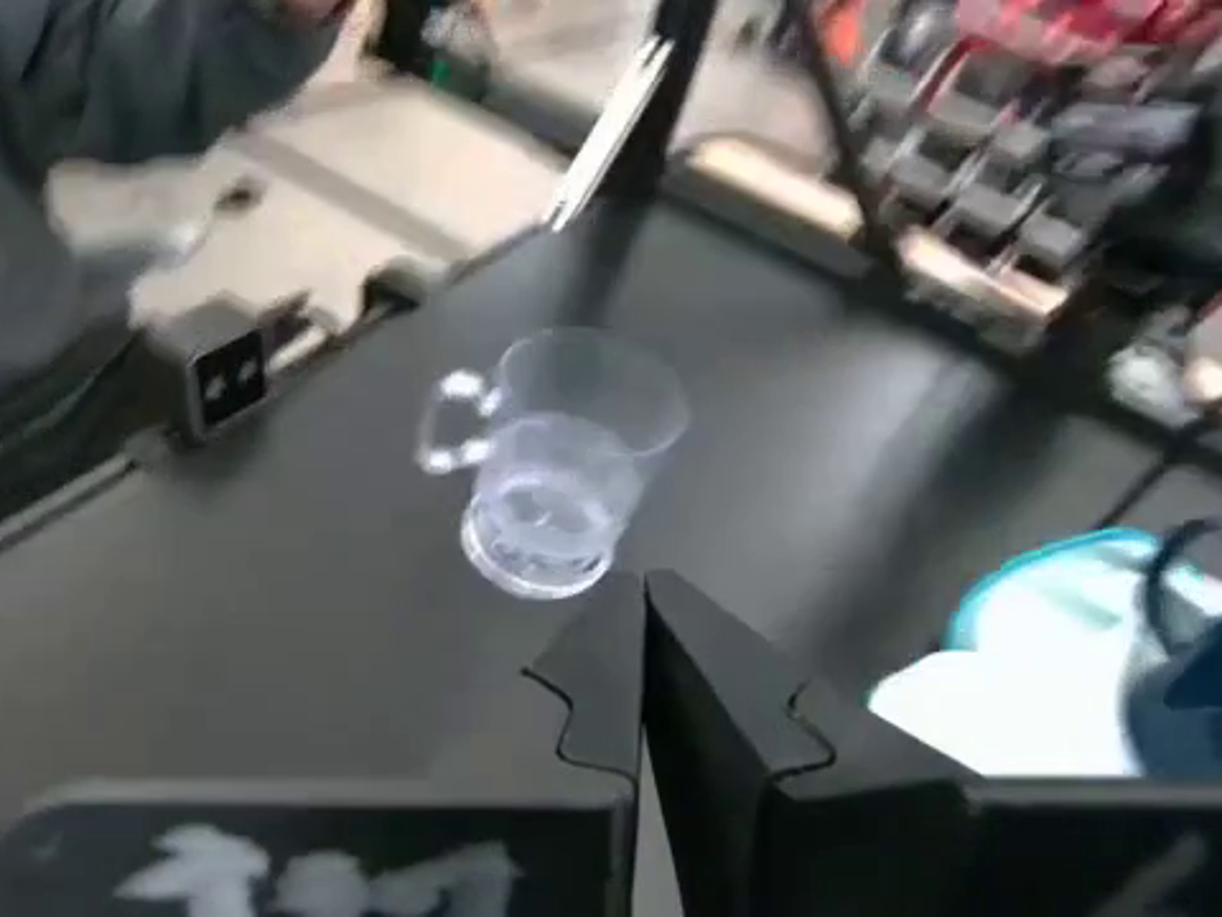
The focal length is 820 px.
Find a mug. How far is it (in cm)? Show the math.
Position in the image: (579, 403)
Opposite edges: (474, 564), (601, 331)
Size in the image = sqrt((601 - 474)^2 + (564 - 331)^2) = 265 px
Actual size: about 11.1 cm
Depth = focal length * actual size / size in the image = 820 * 11.1 / 265 = 34.3 cm
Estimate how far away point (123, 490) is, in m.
0.33
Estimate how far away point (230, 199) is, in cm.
206.1
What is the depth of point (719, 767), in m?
0.07
